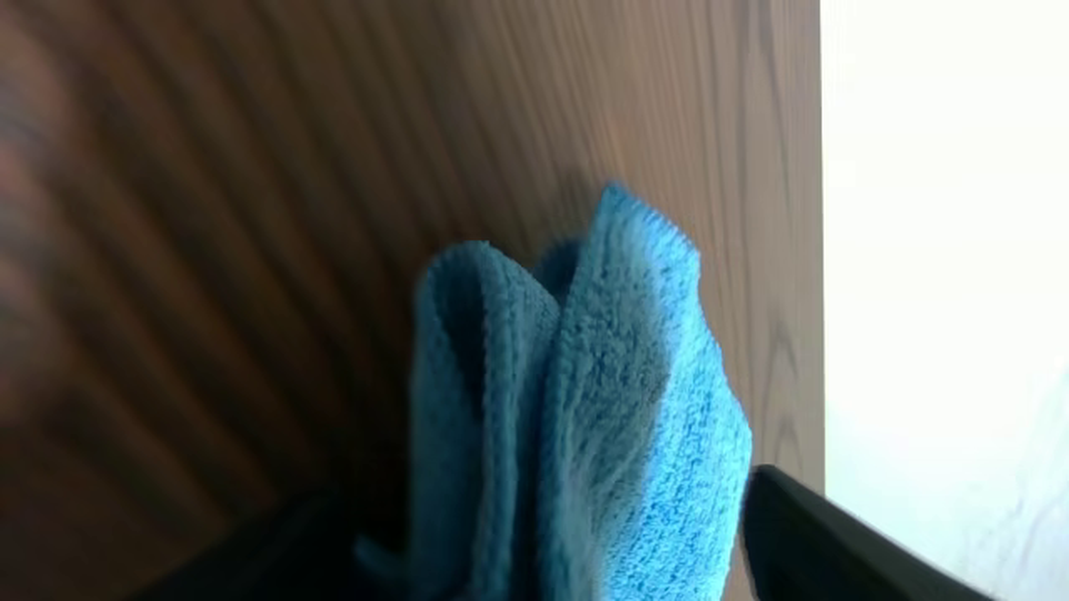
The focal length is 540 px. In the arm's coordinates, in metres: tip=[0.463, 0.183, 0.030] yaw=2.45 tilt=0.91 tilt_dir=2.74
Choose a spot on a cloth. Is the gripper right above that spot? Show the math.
Cloth: at (580, 431)
Spot straight below the gripper: (396, 427)
Gap right in the image ≈ 0.013 m
Gap up in the image ≈ 0.007 m
Image right, in the arm's axes = (cos(yaw), sin(yaw)) = (cos(2.45), sin(2.45)) = (-0.770, 0.638)
Image up, in the arm's axes = (-sin(yaw), cos(yaw)) = (-0.638, -0.770)
Move = gap right · image right + gap up · image up = 0.013 · (-0.770, 0.638) + 0.007 · (-0.638, -0.770) = (-0.014, 0.003) m
Target = tip + move = (0.463, 0.183) + (-0.014, 0.003) = (0.449, 0.186) m
Distance to move = √((-0.014)² + 0.003²) = 0.014 m
Lined up (within 0.02 m)? 0.014 < 0.02, so yes
